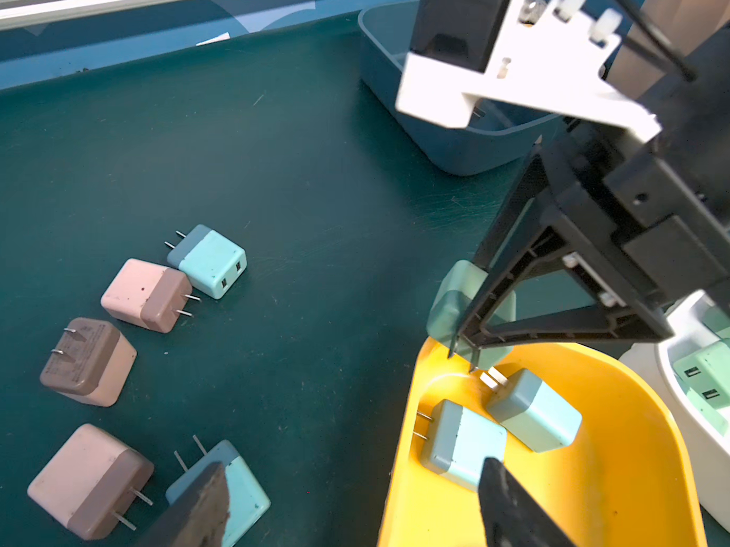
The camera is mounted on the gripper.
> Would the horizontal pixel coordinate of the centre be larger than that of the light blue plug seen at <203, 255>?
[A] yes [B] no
A
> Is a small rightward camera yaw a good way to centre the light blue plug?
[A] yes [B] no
B
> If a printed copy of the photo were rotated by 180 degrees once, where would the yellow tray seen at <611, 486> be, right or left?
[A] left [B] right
A
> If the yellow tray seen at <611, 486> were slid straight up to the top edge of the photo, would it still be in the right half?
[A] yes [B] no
A
